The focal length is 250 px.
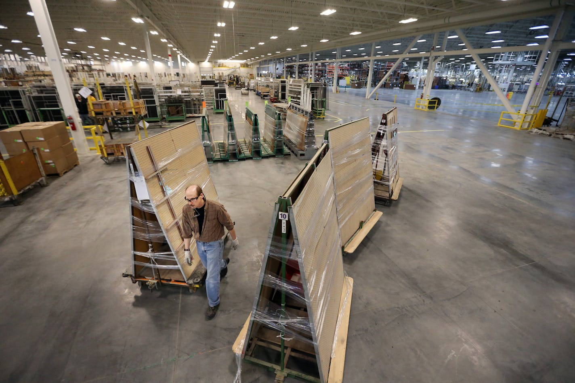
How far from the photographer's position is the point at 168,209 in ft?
11.6

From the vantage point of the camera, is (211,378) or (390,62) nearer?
(211,378)

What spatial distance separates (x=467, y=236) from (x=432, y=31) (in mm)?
19031

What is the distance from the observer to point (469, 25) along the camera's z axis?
15469mm

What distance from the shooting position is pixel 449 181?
7.36m

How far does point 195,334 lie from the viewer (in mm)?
2984

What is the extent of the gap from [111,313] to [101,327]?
20cm

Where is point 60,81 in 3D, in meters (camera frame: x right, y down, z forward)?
(-7.71, -3.73, 8.54)

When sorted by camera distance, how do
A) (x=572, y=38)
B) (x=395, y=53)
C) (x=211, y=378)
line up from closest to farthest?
(x=211, y=378), (x=572, y=38), (x=395, y=53)

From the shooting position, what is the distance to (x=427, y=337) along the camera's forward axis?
299 cm

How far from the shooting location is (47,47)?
8125 millimetres

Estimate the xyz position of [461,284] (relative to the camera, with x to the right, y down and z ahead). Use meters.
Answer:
(2.60, 1.40, 3.77)

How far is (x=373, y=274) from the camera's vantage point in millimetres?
3936

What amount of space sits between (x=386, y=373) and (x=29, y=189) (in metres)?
8.88

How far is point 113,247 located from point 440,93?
44.2 m

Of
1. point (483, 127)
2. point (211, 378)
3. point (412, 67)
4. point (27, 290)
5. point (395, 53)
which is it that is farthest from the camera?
point (412, 67)

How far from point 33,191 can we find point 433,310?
9.22 meters

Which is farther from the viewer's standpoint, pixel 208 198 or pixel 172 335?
pixel 208 198

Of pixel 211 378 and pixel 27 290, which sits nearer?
pixel 211 378

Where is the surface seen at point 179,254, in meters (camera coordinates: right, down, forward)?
(-1.53, 0.89, 3.59)

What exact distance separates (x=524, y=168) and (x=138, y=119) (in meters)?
17.3

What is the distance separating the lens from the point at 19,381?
99.6 inches

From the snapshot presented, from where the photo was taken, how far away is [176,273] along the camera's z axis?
3777mm
